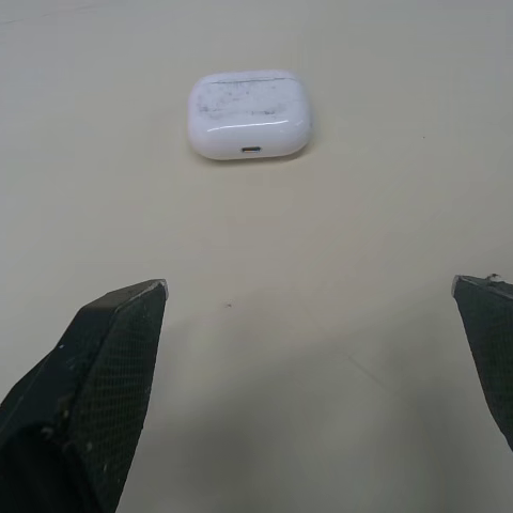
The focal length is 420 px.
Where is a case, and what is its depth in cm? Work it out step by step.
Position in the image: (250, 113)
Edge pixels: (187, 119), (309, 111)
Apparent size = √((309 − 187)² + (119 − 111)²) = 122 px
True size ≈ 4.8 cm
Depth = focal length × true size / apparent size = 420 × 4.8 / 122 = 16.5 cm
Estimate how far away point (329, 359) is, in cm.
12.3
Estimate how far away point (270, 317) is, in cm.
13.1
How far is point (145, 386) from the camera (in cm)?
8.4
